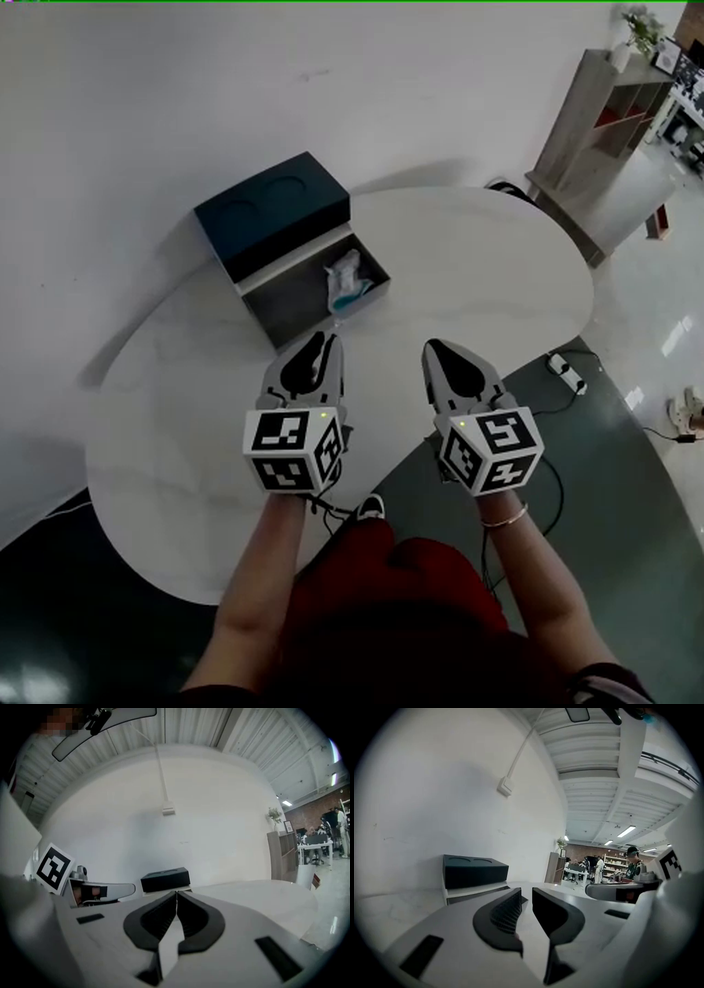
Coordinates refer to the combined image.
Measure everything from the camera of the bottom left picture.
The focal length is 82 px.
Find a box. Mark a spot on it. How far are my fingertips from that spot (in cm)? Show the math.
Where the fingertips would meet: at (170, 888), depth ≈ 10.7 cm
Box: at (165, 879), depth ≈ 38.6 cm
Forward = object depth − fingertip depth = 38.6 − 10.7 = 27.9 cm
Right of the fingertips ≈ -4.2 cm
Down from the fingertips ≈ 9.5 cm
Total distance = √(forward² + right² + down²) = √(27.9² + (-4.2)² + 9.5²) = 29.8 cm
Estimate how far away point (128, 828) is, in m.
0.543
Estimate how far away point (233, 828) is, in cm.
58.0
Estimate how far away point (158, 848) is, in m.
0.541
